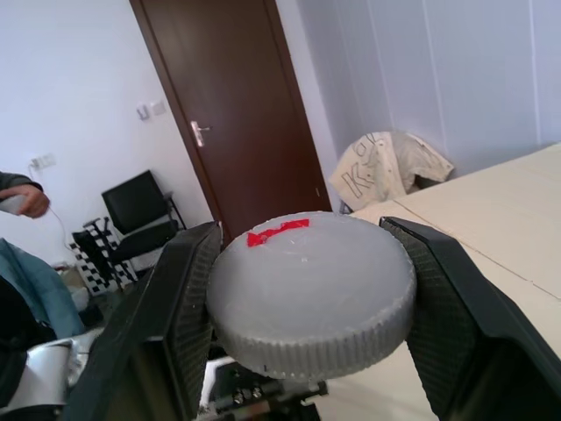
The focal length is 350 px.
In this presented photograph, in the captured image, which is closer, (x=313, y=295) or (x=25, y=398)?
(x=313, y=295)

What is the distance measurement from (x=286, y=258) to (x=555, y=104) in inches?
36.98

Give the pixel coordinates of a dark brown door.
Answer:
[228, 104]

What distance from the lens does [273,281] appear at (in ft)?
0.260

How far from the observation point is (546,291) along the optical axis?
36.8cm

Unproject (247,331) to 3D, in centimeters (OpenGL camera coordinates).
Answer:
(-0.5, -2.5, -7.0)

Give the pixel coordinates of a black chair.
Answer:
(137, 206)

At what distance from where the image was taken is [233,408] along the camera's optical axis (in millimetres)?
162

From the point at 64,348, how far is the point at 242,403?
0.215 m

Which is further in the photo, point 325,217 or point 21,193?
point 21,193

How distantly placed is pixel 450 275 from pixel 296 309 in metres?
0.031

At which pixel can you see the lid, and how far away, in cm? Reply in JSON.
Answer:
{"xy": [310, 294], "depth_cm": 7.5}

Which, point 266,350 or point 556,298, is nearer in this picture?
point 266,350

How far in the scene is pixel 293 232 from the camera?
0.311 feet

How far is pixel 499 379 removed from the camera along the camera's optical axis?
6.0cm

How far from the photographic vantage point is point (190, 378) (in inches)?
2.66

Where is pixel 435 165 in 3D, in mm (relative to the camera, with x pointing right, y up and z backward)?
(551, 147, -1181)

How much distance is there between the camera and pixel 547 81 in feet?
2.475

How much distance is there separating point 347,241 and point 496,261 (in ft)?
1.460

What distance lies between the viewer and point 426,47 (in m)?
1.107
